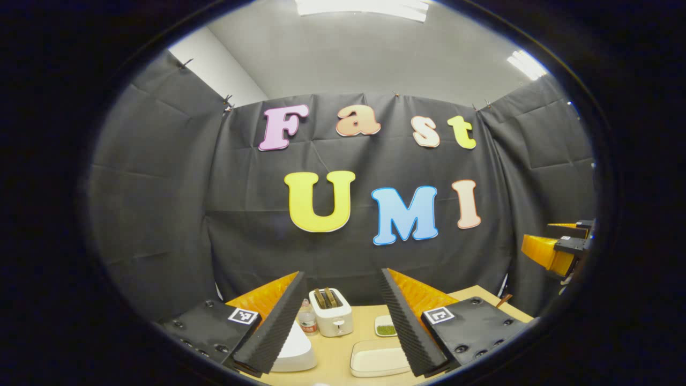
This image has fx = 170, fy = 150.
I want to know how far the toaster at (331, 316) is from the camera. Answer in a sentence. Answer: The estimated depth of the toaster at (331, 316) from the camera is 0.467 metres.
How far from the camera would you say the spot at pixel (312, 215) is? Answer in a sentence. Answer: From the viewpoint of this photo, the spot at pixel (312, 215) is 0.849 metres away.
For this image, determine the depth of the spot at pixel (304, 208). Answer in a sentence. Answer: In this image, the depth of the spot at pixel (304, 208) is roughly 0.852 metres.
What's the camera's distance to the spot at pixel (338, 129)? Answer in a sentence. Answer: The camera sees the spot at pixel (338, 129) at a depth of 0.928 metres.
